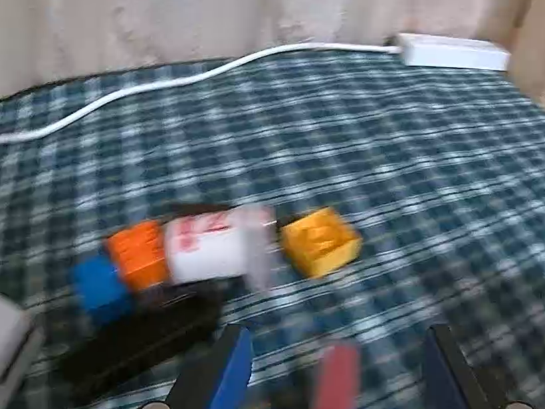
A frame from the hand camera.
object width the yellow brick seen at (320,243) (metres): 0.040
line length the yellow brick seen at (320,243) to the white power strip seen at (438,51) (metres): 0.362
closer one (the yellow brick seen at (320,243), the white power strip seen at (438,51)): yellow brick
